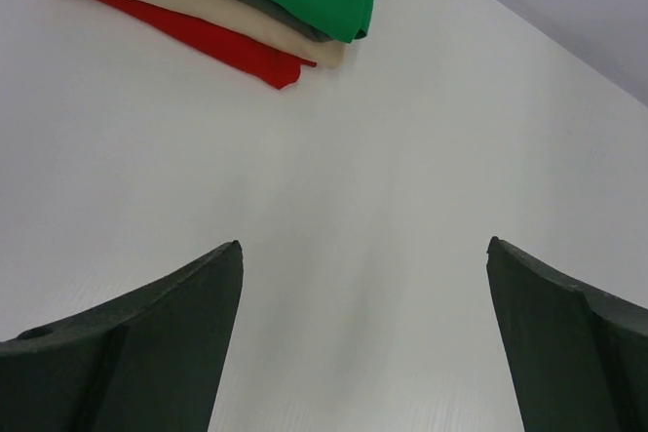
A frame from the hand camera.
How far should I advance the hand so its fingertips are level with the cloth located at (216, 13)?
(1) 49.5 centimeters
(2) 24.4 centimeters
(2)

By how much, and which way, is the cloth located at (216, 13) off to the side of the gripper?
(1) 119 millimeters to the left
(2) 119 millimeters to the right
(1)

